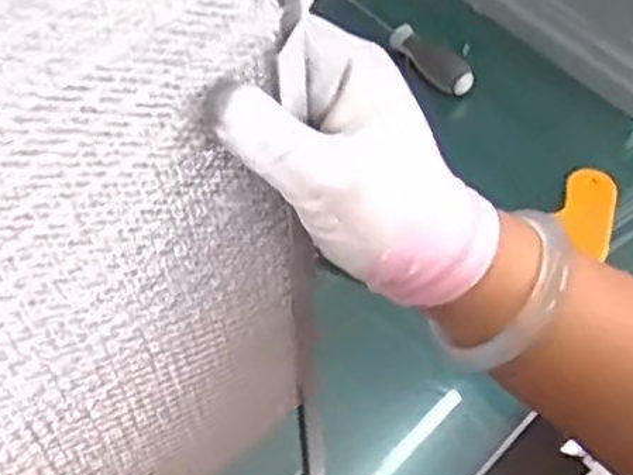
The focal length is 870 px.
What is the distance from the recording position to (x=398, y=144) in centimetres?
32.6

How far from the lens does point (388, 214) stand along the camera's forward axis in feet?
1.05

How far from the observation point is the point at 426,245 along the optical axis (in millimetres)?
327

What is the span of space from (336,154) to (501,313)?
101 mm

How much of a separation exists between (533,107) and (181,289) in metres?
0.59

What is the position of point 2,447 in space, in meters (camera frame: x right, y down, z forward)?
(-0.108, 0.072, 0.301)

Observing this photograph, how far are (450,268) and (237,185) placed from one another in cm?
8.7

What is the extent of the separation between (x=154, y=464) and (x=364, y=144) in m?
0.18

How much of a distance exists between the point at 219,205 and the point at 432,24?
23.71 inches

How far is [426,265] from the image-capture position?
0.33 m

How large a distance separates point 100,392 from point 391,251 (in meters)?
0.12

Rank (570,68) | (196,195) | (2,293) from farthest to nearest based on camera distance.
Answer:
1. (570,68)
2. (196,195)
3. (2,293)

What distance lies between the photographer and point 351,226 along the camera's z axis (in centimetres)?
30.9

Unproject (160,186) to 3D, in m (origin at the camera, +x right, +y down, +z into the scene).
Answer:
(-0.053, -0.017, 0.293)

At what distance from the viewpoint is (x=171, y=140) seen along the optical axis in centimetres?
28.7

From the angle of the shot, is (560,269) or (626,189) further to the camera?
(626,189)

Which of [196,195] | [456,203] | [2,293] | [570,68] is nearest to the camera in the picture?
[2,293]

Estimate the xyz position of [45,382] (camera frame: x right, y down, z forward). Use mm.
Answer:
(-93, 50, 300)

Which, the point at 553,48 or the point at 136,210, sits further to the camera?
the point at 553,48

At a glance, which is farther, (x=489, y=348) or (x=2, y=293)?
(x=489, y=348)

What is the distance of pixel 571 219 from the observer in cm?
68.8

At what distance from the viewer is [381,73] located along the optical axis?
1.053 ft

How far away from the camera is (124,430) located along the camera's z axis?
0.36 metres
